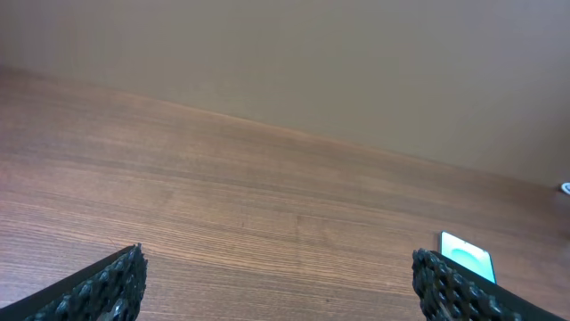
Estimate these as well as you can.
[request] Farther one, the surface at (305, 37) or the surface at (230, 221)?
[reply] The surface at (305, 37)
[request] distance from camera to the surface at (225, 106)? Round it. Write numbers in words.
[reply] Sixty centimetres
[request] How far from the camera would you say the surface at (213, 78) is? Round it. Write numbers in words.
[reply] Fifty-seven centimetres
[request] What is the depth separation between the surface at (83, 124) and the surface at (156, 37), the farther of the two? Round it. Write numbers in words.
[reply] Nine centimetres
[request] how about the surface at (57, 160), is it farther than 70 centimetres from the camera
[reply] No
[request] Please compute the straight-line distance between the surface at (156, 37) and the surface at (225, 106). Round it. Write numbers in words.
[reply] Eighteen centimetres
